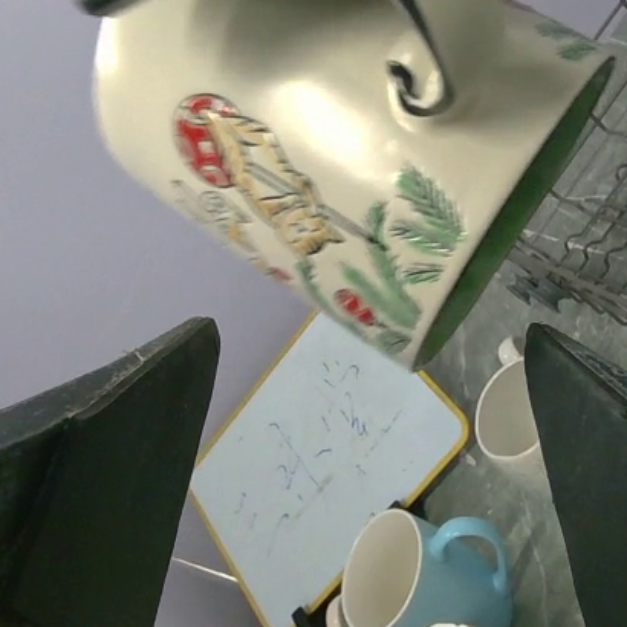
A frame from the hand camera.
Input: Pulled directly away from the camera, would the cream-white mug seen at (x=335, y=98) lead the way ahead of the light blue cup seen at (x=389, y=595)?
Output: no
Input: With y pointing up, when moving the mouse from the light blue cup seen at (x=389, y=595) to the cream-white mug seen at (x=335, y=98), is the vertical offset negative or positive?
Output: positive
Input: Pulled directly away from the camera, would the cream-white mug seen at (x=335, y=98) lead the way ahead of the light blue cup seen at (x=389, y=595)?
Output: no
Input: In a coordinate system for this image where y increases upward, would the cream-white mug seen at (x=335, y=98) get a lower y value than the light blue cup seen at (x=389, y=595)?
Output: no
